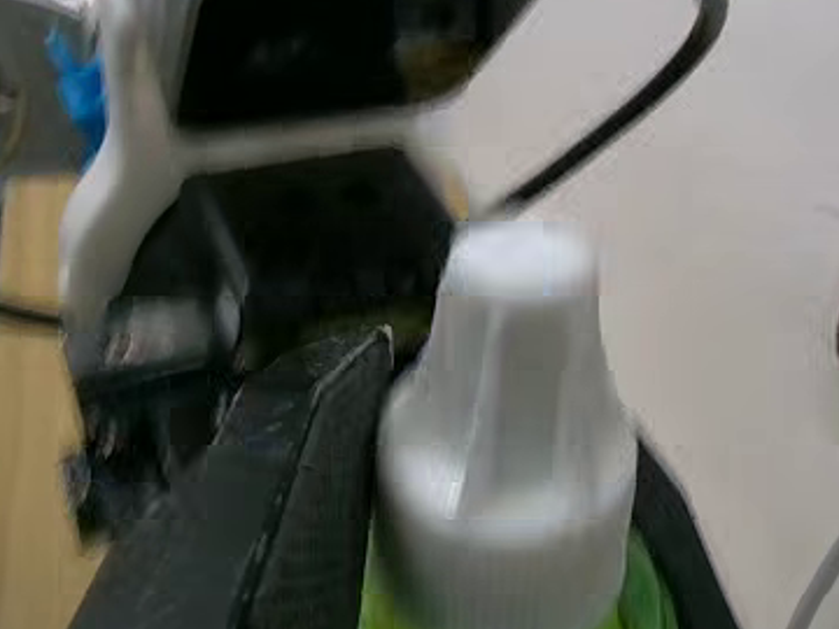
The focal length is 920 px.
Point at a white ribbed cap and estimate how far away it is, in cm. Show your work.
Position in the image: (497, 401)
Edges: (377, 437), (635, 454)
Apparent span = √((635 − 377)² + (454 − 437)²) = 259 px
Real span ≈ 2.5 cm
Distance from the camera = focal length × real span / apparent span = 920 × 2.5 / 259 = 8.9 cm
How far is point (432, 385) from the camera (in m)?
0.087
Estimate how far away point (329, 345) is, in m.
0.095
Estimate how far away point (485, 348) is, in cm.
8.1
